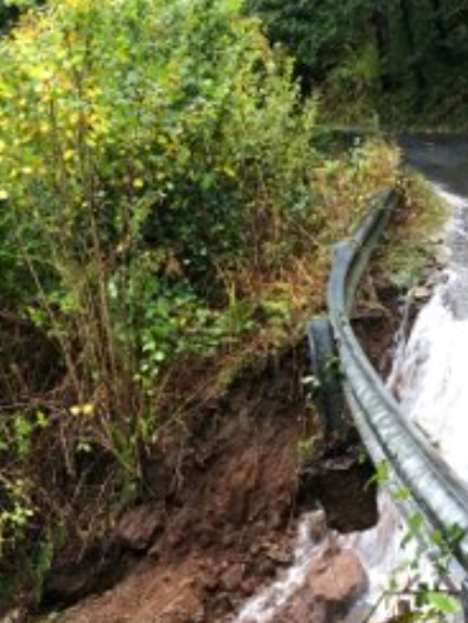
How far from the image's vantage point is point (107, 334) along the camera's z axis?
20.9 ft

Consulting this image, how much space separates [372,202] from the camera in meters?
9.56

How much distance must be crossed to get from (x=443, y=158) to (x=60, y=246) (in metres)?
14.2

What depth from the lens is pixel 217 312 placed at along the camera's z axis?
7.28 metres

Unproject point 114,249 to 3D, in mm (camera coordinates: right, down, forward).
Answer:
(-917, -469, 6825)

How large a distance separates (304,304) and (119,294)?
144 centimetres

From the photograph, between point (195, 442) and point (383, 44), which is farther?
point (383, 44)

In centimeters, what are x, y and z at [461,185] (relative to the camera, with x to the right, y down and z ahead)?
(365, -200, 1471)

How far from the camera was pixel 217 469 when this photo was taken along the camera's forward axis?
637 cm

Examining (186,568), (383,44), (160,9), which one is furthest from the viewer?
(383,44)

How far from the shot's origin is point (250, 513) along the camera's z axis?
6.17 meters

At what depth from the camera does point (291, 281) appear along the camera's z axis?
745 cm

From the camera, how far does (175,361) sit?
6852 mm

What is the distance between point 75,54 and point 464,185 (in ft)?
30.7

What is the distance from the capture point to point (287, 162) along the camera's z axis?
880 centimetres

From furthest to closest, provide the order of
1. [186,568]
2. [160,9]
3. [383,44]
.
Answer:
[383,44] > [160,9] > [186,568]

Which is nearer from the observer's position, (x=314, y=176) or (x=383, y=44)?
(x=314, y=176)

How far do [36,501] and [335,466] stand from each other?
2668 millimetres

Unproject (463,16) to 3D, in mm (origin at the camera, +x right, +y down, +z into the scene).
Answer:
(7136, -9141, 29181)

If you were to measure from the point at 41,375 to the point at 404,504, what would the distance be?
4.66 metres

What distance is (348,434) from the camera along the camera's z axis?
5.33 metres

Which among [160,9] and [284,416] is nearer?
[284,416]

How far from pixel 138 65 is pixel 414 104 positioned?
23454mm
